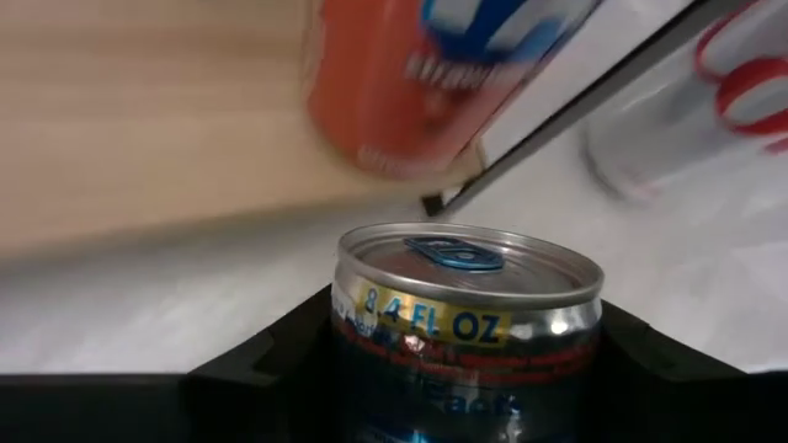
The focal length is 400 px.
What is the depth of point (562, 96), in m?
0.242
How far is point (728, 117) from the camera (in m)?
0.161
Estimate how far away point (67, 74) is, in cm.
11.5
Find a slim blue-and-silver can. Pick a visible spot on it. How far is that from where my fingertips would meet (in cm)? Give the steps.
Where the fingertips would meet: at (434, 295), depth ≈ 11.0 cm
Slim blue-and-silver can: at (468, 295), depth ≈ 5.9 cm
Ahead = object depth - fingertip depth = 5.9 - 11.0 = -5.1 cm
Right of the fingertips ≈ 0.0 cm
Down from the fingertips ≈ -0.9 cm
Total distance = sqrt(ahead^2 + right^2 + down^2) = sqrt((-5.1)^2 + 0.0^2 + (-0.9)^2) = 5.2 cm
